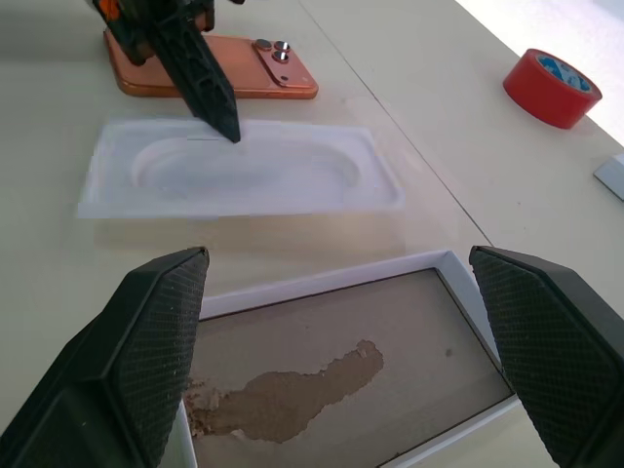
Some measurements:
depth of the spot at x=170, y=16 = 20.0 cm.
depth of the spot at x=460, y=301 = 24.9 cm.
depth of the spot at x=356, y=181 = 29.3 cm.
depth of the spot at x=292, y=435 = 16.9 cm.
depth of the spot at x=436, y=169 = 34.9 cm.
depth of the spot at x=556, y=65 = 52.8 cm.
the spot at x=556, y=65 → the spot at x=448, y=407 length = 53.6 cm.
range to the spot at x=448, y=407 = 20.0 cm.
